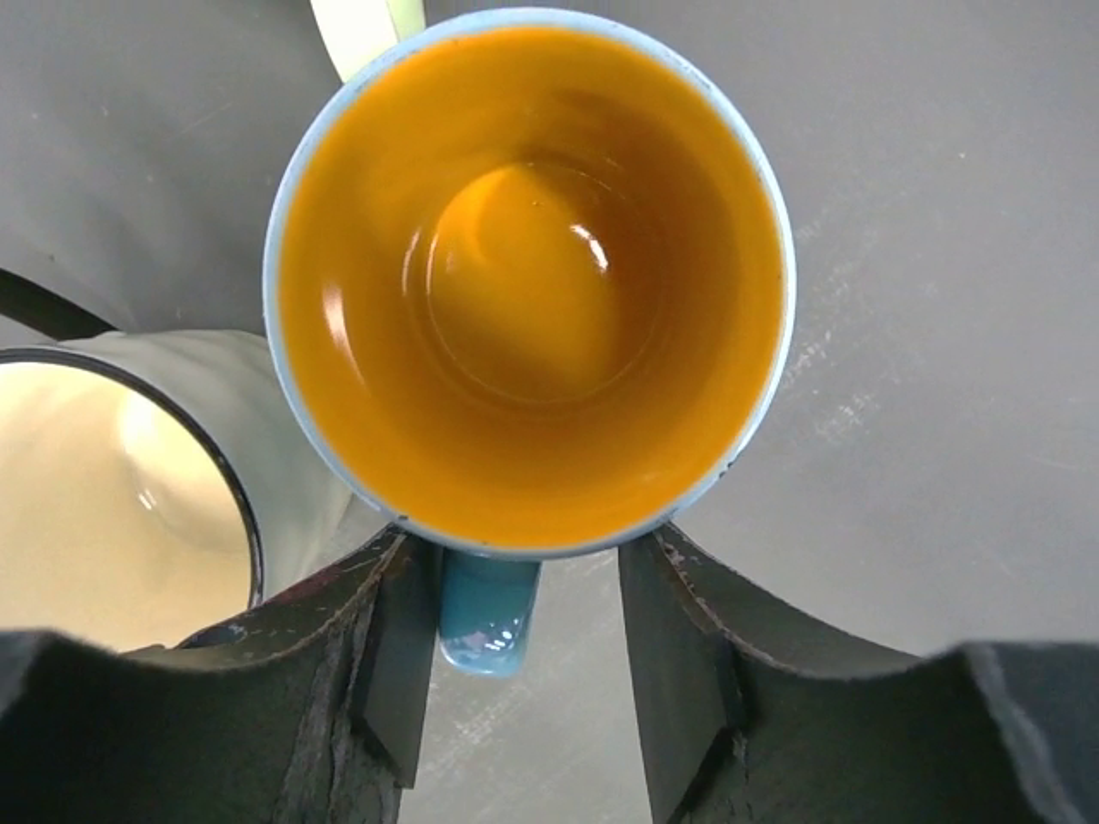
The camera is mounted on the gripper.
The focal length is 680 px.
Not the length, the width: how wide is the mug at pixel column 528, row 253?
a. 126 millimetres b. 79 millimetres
b.

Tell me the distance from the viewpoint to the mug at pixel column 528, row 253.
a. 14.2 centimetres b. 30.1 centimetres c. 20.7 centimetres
a.

